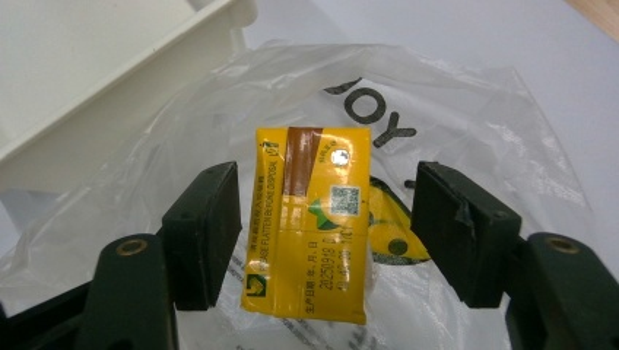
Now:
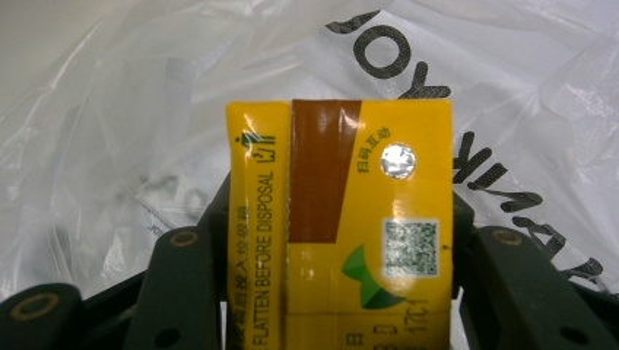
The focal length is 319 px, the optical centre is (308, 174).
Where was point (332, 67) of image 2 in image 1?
[329, 118]
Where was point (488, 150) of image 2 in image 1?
hidden
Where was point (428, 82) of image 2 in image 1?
[399, 125]
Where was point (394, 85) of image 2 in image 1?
[374, 128]
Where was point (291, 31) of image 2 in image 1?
[299, 94]
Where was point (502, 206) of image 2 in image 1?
hidden
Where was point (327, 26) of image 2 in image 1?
[325, 90]
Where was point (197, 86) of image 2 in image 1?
[233, 133]
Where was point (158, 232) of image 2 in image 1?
hidden
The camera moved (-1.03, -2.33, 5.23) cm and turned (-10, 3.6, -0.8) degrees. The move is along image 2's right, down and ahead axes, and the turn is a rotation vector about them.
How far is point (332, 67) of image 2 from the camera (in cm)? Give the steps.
In image 1: (329, 118)
Lens distortion: small
Corrected for the turn = (329, 118) rotated by (10, -3.6, 0.8) degrees = (311, 59)
Parallax in x = 311 - 332 = -21 px
Pixels from centre = 311 - 308 = 3 px
Depth = (focal length · move right - pixels from centre · move ahead) / parallax = (319 · (-1.03) - 3 · 5.23) / (-21) = (-328.57 - 15.69) / (-21) = -344.26 / (-21) = 16.4 cm
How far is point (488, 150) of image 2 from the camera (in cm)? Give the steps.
In image 1: hidden, so can't triangulate
Depth ≈ 15.5 cm
